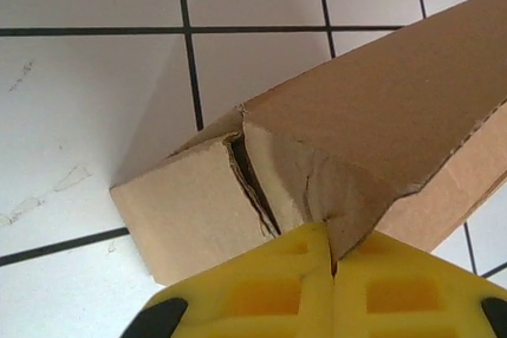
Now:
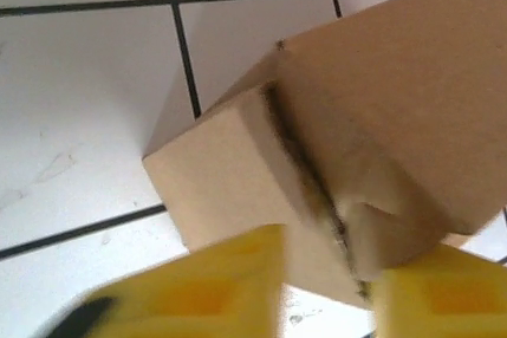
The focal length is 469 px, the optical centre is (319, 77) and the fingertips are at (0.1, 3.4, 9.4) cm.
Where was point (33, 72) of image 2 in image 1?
[57, 89]
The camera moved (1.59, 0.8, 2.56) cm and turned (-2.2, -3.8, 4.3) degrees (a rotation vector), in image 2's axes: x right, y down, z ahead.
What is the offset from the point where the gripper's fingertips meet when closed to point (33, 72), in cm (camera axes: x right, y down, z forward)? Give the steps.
Match in image 1: (57, 89)
Lens distortion: small
With the camera's turn undone = (57, 89) rotated by (2.2, 3.8, -4.3) degrees = (98, 89)
Disparity in x = 98 - 33 = 65 px
Pixels from centre = 98 - 319 = -221 px
Depth = (focal length * move right - pixels from centre * move ahead) / disparity = (469 * 1.59 - (-221) * 2.56) / 65 = (745.71 - (-565.76)) / 65 = 1311.47 / 65 = 20.2 cm
Right of the camera = (x - centre x) * depth / focal length = (33 - 319) * 20.2 / 469 = -12.3 cm
Down from the camera = (y - centre y) * depth / focal length = (72 - 77) * 20.2 / 469 = -0.2 cm
From the fingertips = (right, down, depth) - fingertips = (-12.3, -0.2, 20.2) - (0.1, 3.4, 9.4) = (-12.4, -3.6, 10.8) cm
Would the fingertips close on that exact spot? no
